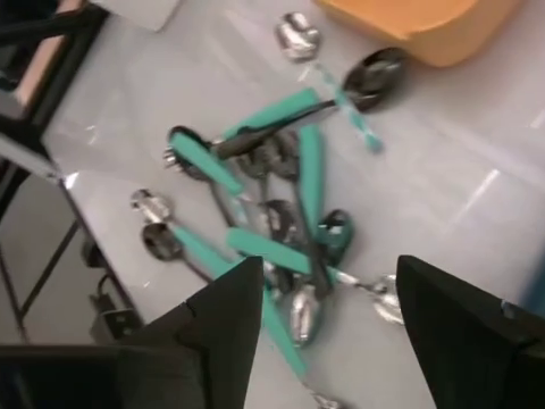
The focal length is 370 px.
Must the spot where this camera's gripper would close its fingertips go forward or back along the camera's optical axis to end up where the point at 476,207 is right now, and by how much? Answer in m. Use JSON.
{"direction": "forward", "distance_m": 0.149}

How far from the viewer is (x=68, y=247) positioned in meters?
2.125

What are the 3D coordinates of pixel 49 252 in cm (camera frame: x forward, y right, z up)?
(223.8, -131.9, -28.6)

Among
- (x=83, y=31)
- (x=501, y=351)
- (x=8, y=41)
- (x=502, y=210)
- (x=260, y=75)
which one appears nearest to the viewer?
(x=501, y=351)

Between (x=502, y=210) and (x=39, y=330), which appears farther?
(x=39, y=330)

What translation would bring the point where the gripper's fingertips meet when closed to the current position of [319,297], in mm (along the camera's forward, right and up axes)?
(183, 21, -55)

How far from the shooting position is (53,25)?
0.570 m

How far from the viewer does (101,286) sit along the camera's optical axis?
0.472m

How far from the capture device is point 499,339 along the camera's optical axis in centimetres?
5.9

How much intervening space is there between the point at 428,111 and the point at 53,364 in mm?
306

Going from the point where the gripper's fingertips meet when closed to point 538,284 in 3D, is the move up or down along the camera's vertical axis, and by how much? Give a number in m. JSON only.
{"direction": "down", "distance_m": 0.030}

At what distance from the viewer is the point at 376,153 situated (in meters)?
0.307

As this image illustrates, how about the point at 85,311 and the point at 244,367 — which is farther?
the point at 85,311

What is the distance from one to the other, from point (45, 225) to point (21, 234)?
12.31 inches

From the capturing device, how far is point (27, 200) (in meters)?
2.512

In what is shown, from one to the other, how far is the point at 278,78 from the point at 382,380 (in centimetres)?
29.5

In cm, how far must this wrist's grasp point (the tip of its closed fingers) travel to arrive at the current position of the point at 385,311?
19.4

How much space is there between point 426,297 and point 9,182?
2.563 feet

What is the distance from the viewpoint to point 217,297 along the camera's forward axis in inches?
3.00

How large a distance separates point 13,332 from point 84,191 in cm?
235.8

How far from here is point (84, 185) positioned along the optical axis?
1.816 feet

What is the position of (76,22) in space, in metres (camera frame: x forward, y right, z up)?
(0.584, -0.303, 0.283)

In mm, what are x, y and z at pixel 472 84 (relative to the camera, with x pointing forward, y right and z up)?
(273, 154, 92)

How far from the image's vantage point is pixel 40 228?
2350 mm

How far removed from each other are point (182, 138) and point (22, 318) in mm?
2466

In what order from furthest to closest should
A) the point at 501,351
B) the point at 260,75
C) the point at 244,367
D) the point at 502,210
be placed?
the point at 260,75 → the point at 502,210 → the point at 244,367 → the point at 501,351

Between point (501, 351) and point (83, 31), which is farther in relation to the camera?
point (83, 31)
